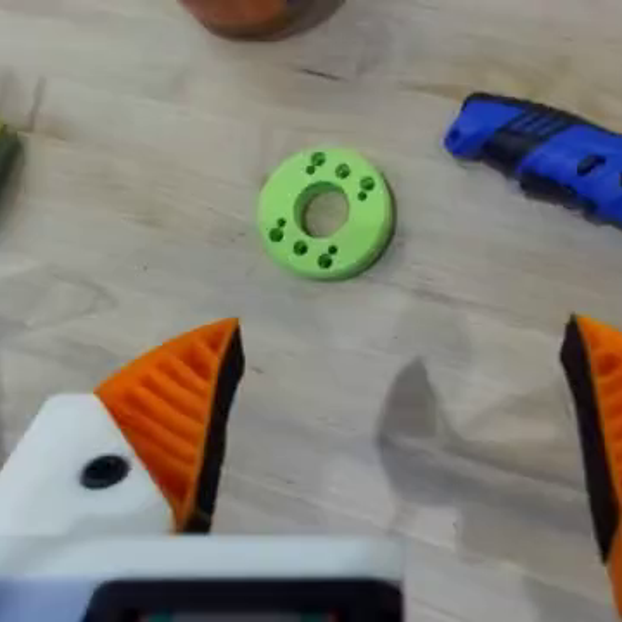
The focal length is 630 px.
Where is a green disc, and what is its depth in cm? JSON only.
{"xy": [327, 170], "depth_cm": 41.6}
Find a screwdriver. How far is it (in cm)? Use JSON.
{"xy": [584, 166], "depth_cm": 37.2}
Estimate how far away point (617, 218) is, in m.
0.376
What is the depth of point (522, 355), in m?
0.400
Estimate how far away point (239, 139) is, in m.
0.454
